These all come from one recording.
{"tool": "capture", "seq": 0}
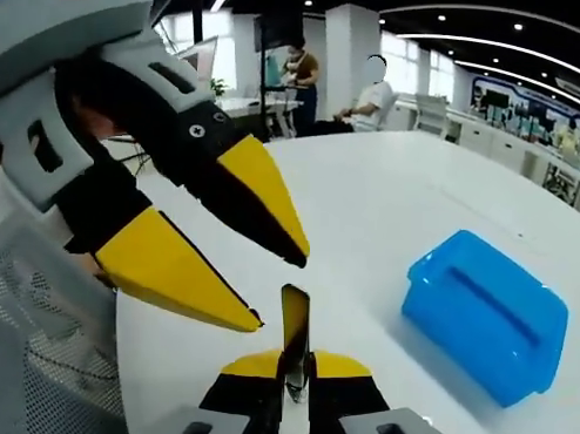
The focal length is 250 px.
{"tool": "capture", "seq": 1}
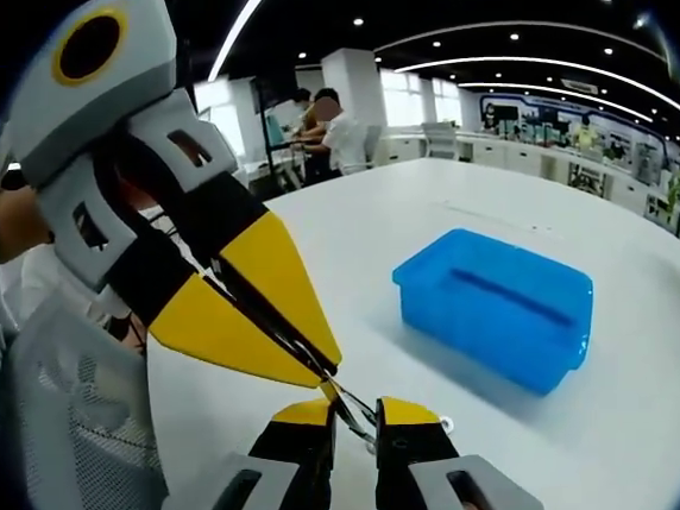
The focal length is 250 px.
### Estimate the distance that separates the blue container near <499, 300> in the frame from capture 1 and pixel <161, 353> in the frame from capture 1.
About 392 millimeters.

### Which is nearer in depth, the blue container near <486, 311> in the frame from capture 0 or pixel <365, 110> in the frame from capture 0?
The blue container near <486, 311> in the frame from capture 0.

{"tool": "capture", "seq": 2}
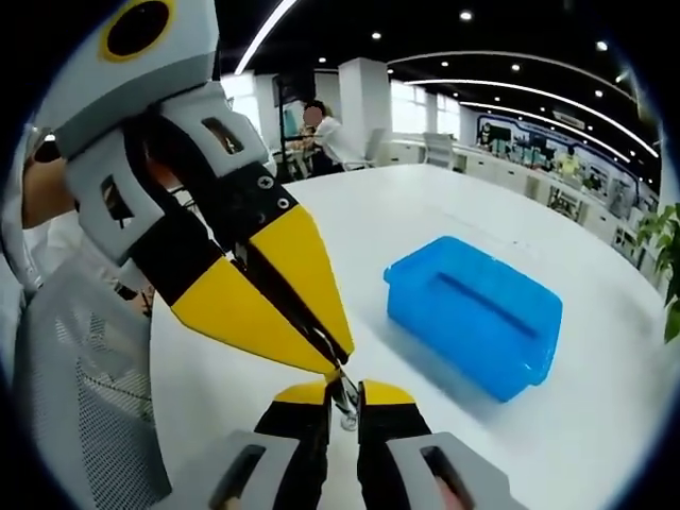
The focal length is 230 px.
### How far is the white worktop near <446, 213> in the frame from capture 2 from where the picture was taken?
About 456 millimeters.

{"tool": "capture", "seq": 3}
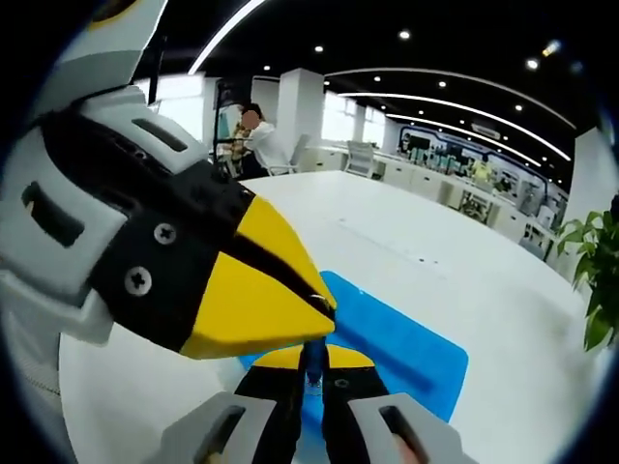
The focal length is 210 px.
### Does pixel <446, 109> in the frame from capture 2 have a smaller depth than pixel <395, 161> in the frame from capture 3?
No.

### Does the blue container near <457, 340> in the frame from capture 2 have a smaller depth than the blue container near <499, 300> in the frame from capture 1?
Yes.

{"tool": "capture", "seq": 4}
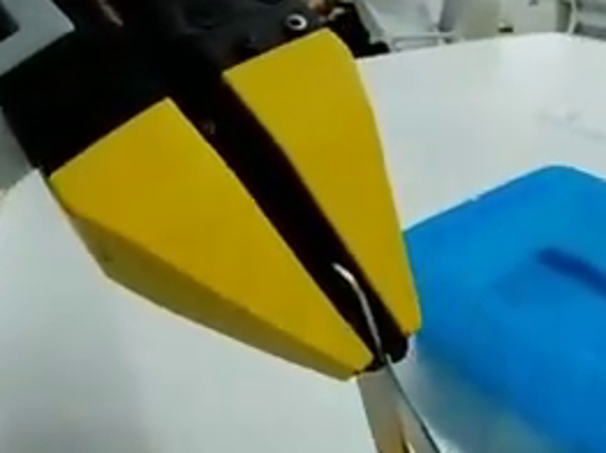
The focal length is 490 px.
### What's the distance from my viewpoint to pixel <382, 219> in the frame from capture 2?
About 426 millimeters.

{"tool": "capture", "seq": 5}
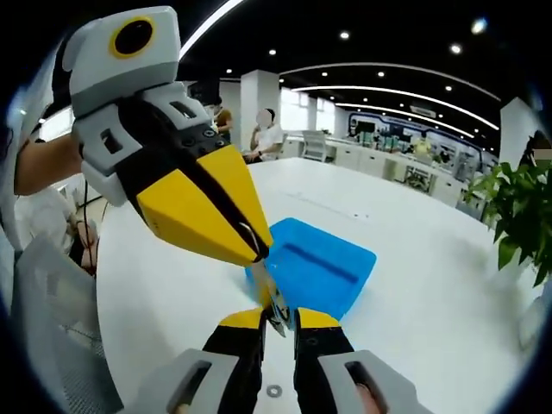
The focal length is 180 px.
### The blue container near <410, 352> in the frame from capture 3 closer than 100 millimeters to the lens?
No.

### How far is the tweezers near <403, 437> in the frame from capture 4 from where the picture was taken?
About 79 millimeters.

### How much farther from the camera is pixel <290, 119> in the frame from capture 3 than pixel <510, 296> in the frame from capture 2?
2891 millimeters.

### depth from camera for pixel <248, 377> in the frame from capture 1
About 195 millimeters.

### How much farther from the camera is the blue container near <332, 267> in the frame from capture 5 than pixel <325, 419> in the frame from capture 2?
215 millimeters.

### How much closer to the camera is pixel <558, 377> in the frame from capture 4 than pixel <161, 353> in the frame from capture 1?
90 millimeters.

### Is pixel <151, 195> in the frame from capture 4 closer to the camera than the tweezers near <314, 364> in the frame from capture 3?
Yes.

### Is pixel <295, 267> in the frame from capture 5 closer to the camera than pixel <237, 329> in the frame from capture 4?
No.

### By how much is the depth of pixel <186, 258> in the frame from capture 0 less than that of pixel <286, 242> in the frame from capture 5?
277 millimeters.

